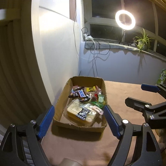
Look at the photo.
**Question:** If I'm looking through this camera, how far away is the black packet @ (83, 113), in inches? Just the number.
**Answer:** 8.7

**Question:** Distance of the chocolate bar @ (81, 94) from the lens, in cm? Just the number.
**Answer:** 29.4

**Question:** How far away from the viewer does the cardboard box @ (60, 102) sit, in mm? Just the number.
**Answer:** 270

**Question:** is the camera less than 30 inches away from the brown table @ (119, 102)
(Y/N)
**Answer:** Y

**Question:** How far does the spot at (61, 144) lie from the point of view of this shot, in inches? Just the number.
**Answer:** 7.0

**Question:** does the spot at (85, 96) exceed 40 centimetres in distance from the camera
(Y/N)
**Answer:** N

